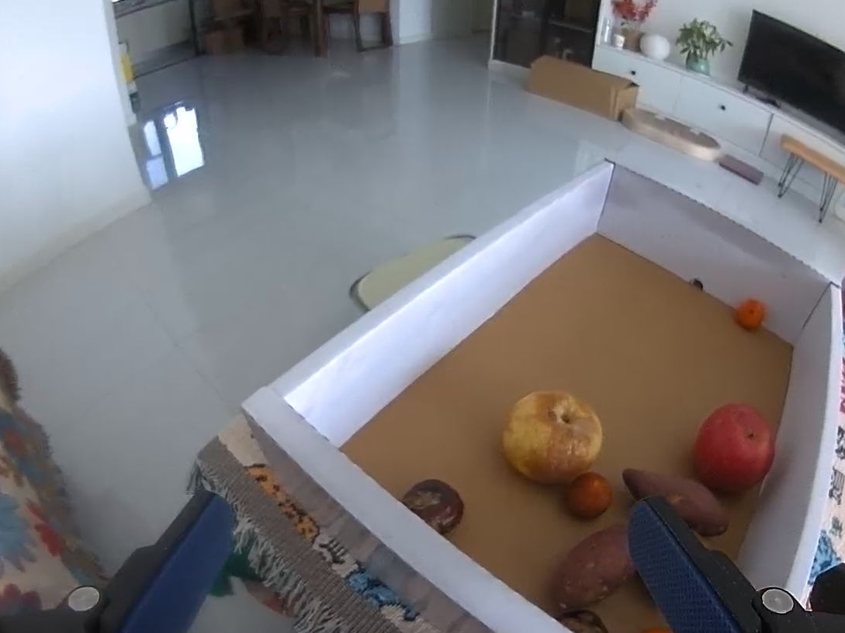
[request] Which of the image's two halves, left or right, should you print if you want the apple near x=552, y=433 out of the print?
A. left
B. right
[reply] A
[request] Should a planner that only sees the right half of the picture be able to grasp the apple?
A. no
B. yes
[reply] B
